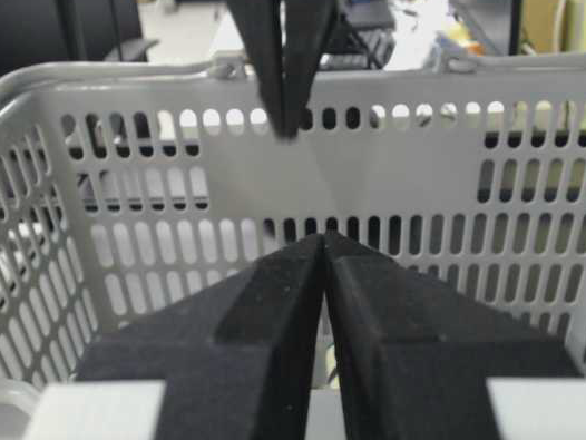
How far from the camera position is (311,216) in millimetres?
442

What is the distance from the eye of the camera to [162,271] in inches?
18.45

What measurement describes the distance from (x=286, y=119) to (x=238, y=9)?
5.0cm

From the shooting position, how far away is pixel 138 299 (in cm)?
47.4

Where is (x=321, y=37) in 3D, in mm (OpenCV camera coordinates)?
(12, -77, 305)

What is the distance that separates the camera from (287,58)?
30.4 centimetres

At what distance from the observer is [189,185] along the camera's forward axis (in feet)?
1.449

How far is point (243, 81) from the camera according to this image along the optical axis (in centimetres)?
40.7

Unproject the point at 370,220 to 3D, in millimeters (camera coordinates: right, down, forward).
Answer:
(46, 0, 425)

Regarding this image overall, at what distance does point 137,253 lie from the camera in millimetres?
463

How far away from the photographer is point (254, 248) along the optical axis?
454 millimetres

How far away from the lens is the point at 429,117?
0.407 meters

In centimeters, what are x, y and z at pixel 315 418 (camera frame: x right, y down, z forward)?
(1.2, 10.8, 39.2)
